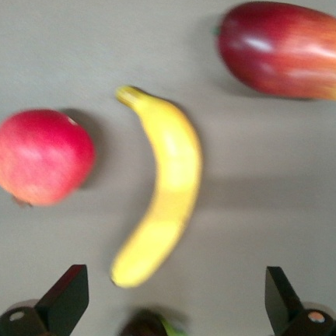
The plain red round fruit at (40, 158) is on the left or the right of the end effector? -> left
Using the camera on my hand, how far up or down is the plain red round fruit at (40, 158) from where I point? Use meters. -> 0.064 up
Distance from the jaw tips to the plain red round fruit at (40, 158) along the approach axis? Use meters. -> 0.065
